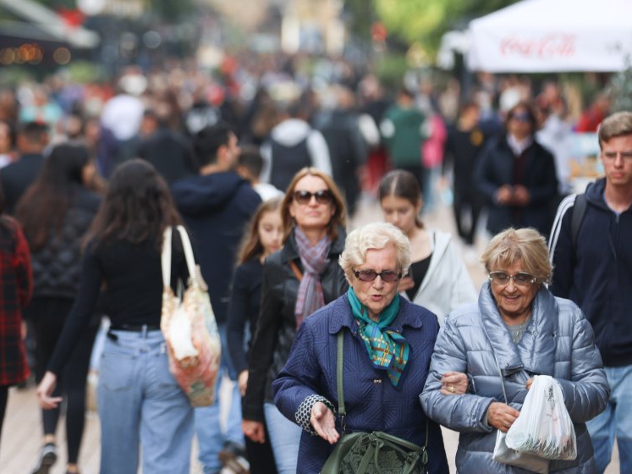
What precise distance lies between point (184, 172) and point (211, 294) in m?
9.06

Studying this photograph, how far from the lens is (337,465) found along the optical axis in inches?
340

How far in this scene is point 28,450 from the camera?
53.4 feet

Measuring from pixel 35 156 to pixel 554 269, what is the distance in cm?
848

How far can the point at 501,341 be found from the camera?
8.74m

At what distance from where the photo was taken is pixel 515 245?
8860 mm

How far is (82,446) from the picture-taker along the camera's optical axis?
53.4 feet

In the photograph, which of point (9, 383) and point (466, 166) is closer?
point (9, 383)

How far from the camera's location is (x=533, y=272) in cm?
879

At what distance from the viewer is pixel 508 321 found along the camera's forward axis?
8970 mm

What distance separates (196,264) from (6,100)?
1561 cm

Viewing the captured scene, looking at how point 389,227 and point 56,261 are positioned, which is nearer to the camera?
point 389,227

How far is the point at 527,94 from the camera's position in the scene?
126ft

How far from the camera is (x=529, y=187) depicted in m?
20.5

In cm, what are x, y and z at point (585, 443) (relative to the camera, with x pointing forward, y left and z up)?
(879, -93, -72)

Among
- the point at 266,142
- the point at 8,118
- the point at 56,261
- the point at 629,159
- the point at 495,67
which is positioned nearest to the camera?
the point at 629,159

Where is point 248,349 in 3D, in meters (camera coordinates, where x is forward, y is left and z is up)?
(12.83, 0.34, -0.57)

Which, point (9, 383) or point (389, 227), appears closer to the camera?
point (389, 227)

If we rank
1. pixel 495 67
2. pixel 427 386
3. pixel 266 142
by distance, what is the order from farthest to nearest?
pixel 266 142
pixel 495 67
pixel 427 386

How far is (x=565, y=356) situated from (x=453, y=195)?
71.3 ft

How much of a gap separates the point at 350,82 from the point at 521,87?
37.1 m

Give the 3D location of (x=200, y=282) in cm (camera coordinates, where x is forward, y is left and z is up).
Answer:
(1172, 53, -21)

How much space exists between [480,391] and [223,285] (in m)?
6.58
